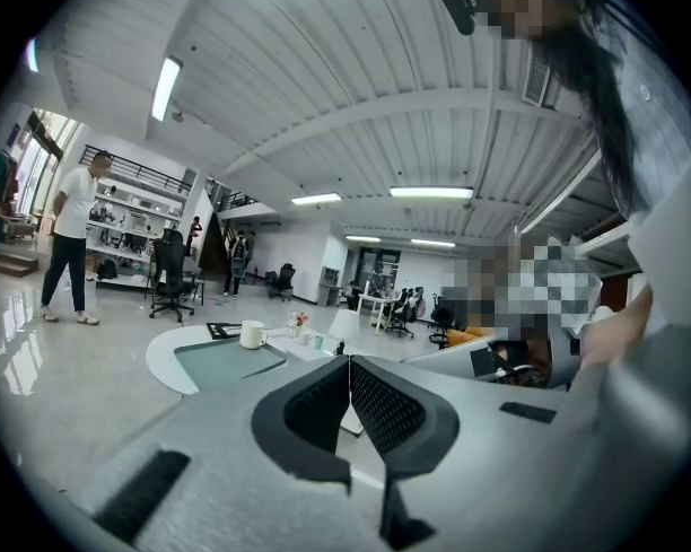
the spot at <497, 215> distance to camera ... 273.8cm
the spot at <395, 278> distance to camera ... 542.2cm
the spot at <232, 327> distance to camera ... 67.5cm
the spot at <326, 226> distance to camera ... 538.4cm
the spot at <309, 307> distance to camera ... 473.5cm
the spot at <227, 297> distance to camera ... 356.0cm
